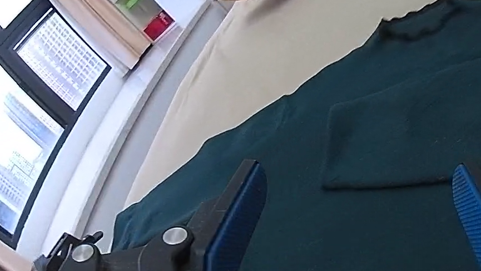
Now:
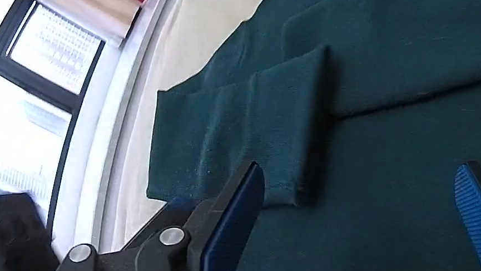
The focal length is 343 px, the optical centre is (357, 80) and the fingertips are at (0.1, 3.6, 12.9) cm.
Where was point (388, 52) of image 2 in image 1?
[418, 146]
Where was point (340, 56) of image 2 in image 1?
[377, 142]
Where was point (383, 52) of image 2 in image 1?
[414, 146]
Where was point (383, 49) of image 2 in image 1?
[414, 144]
